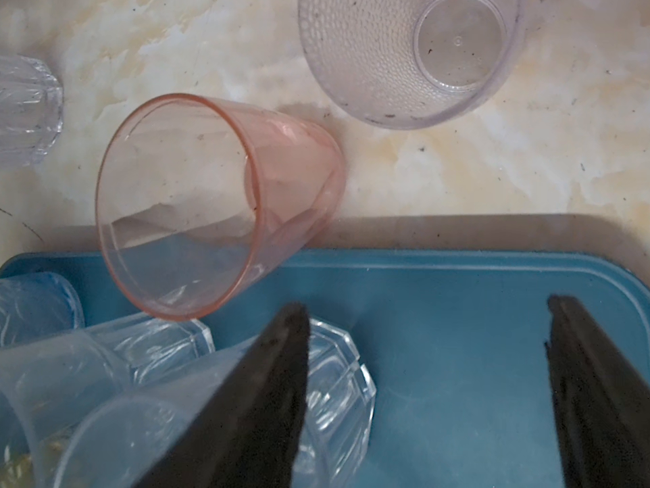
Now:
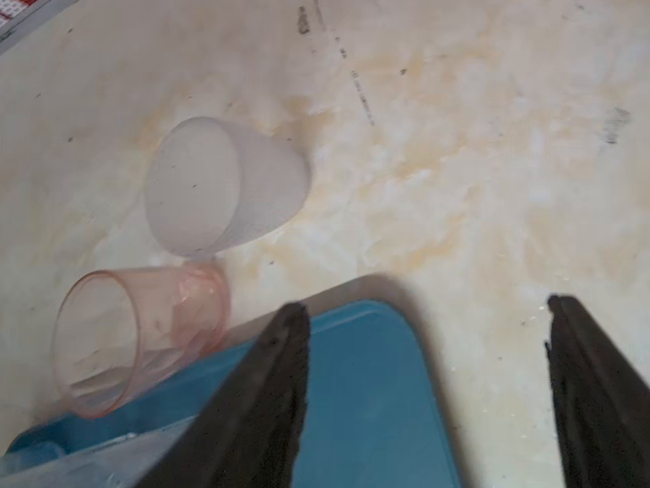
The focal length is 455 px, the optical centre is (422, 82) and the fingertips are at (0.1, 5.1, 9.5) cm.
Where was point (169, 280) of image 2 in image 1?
[283, 135]
